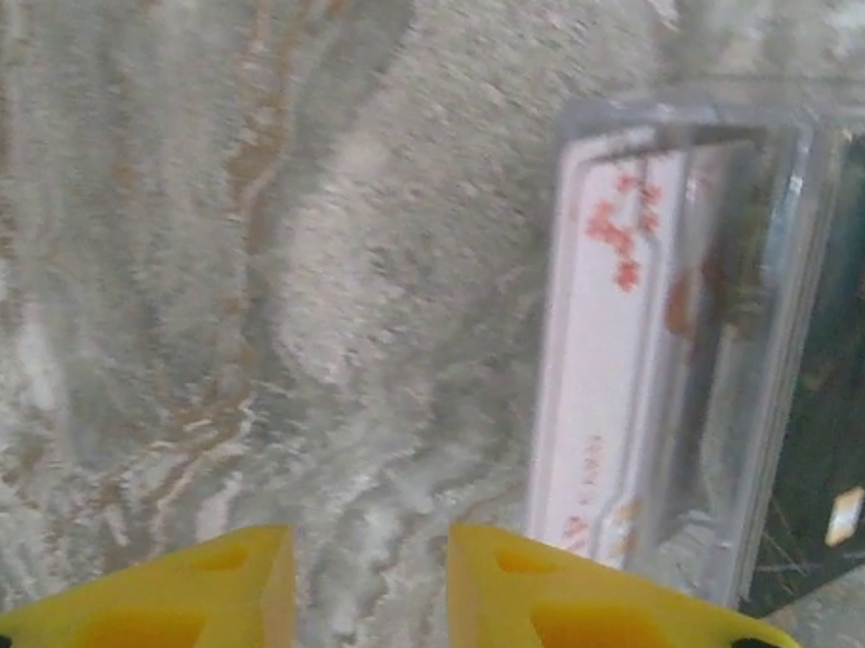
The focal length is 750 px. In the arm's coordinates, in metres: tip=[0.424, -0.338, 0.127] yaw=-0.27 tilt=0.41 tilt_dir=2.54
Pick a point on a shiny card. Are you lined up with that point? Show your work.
Shiny card: pixel (864, 344)
Going straight down, the gripper lands at: (528, 306)
Error right in the image ≈ 0.064 m
Error up in the image ≈ 0.012 m, after correcting for the viewing angle (in raw pixels, the point is below the landing spot)
Image right, in the arm's axes = (cos(yaw), sin(yaw)) = (cos(-0.27), sin(-0.27)) = (0.964, -0.267)
Image up, in the arm's axes = (-sin(yaw), cos(yaw)) = (0.267, 0.964)
Move = error right × image right + error up × image up = 0.064 × (0.964, -0.267) + 0.012 × (0.267, 0.964) = (0.065, -0.006) m
Goal = tip + move = (0.424, -0.338) + (0.065, -0.006) = (0.489, -0.344) m
Distance to move = √(0.065² + (-0.006)²) = 0.065 m
Lined up (within 0.02 m)? 0.065 ≥ 0.02, so no
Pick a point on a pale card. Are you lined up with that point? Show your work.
Pale card: pixel (616, 363)
Going straight down, the gripper lands at: (528, 306)
Error right in the image ≈ 0.024 m
Error up in the image ≈ 0.010 m, after correcting for the viewing angle (in raw pixels, the point is below the landing spot)
Image right, in the arm's axes = (cos(yaw), sin(yaw)) = (cos(-0.27), sin(-0.27)) = (0.964, -0.267)
Image up, in the arm's axes = (-sin(yaw), cos(yaw)) = (0.267, 0.964)
Move = error right × image right + error up × image up = 0.024 × (0.964, -0.267) + 0.010 × (0.267, 0.964) = (0.026, 0.003) m
Goal = tip + move = (0.424, -0.338) + (0.026, 0.003) = (0.450, -0.335) m
Distance to move = √(0.026² + 0.003²) = 0.026 m
Lined up (within 0.02 m)? 0.026 ≥ 0.02, so no
